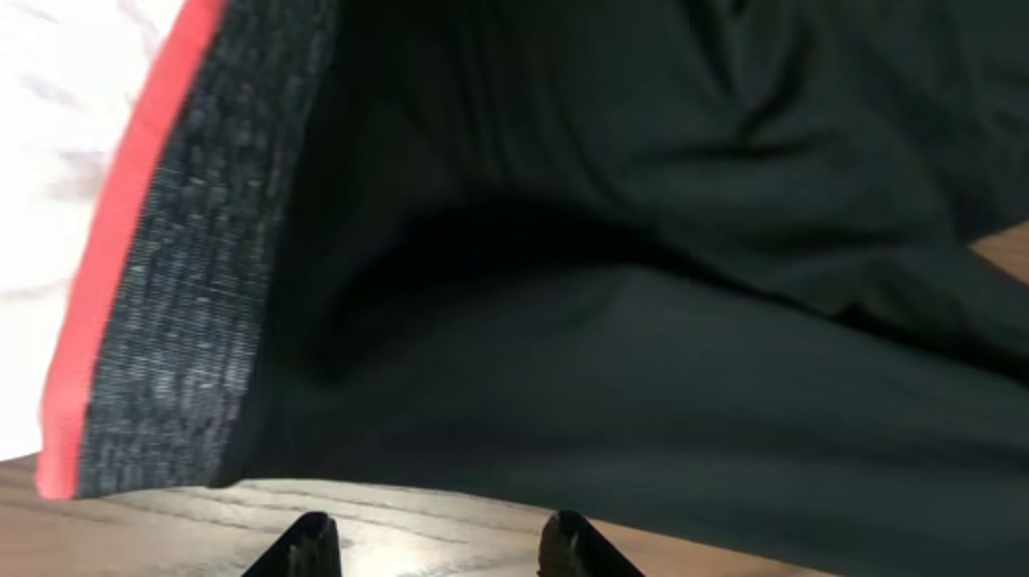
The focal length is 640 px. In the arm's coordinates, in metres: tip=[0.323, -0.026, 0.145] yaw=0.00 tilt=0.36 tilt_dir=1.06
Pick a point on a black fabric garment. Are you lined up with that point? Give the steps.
Black fabric garment: at (641, 314)
Where the gripper would land: (367, 350)
Error right in the image ~ 0.110 m
Error up in the image ~ 0.011 m
Image right, in the arm's axes = (cos(yaw), sin(yaw)) = (cos(0.00), sin(0.00)) = (1.000, 0.000)
Image up, in the arm's axes = (-sin(yaw), cos(yaw)) = (0.000, 1.000)
Move = error right * image right + error up * image up = 0.110 * (1.000, 0.000) + 0.011 * (0.000, 1.000) = (0.110, 0.011) m
Target = tip + move = (0.323, -0.026) + (0.110, 0.011) = (0.433, -0.015) m
Distance to move = sqrt(0.110**2 + 0.011**2) = 0.111 m
Lined up (within 0.02 m)? 0.111 >= 0.02, so no
